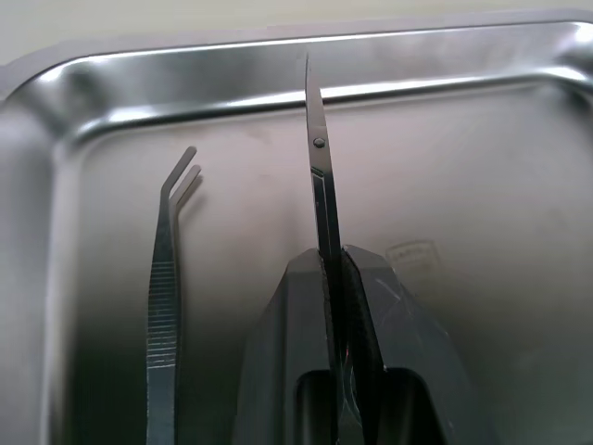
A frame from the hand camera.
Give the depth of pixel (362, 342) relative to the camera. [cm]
6.9 centimetres from the camera.
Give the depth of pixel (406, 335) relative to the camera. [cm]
6.3 centimetres from the camera.
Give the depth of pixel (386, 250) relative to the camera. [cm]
15.4 centimetres from the camera.
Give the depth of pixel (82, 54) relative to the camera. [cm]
14.2 centimetres from the camera.
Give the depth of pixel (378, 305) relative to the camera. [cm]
6.9 centimetres from the camera.
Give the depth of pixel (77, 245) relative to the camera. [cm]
13.6 centimetres from the camera.
